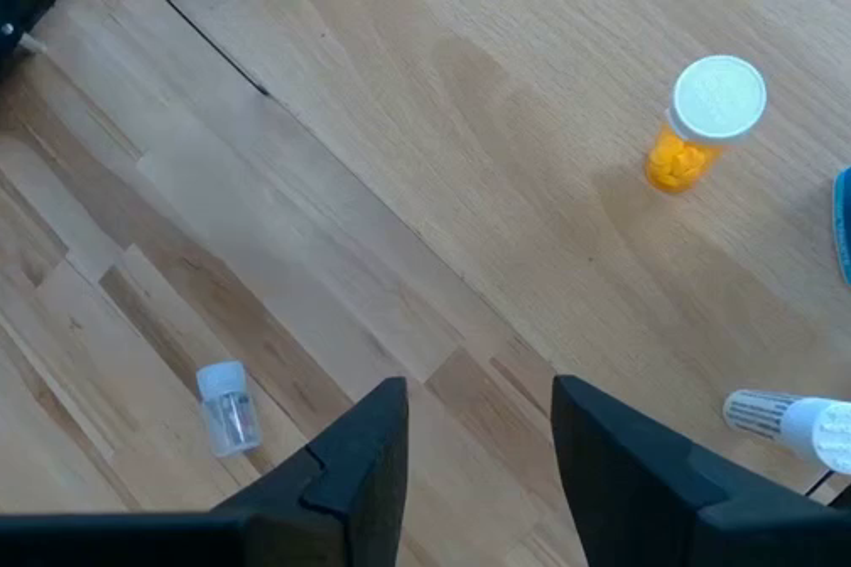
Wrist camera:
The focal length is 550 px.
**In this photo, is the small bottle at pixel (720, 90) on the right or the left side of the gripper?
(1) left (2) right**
(2)

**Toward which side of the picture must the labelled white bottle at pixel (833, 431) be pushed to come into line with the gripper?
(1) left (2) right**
(1)

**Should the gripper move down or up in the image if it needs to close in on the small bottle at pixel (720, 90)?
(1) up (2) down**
(1)

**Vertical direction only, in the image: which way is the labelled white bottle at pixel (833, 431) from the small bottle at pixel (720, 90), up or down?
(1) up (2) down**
(2)

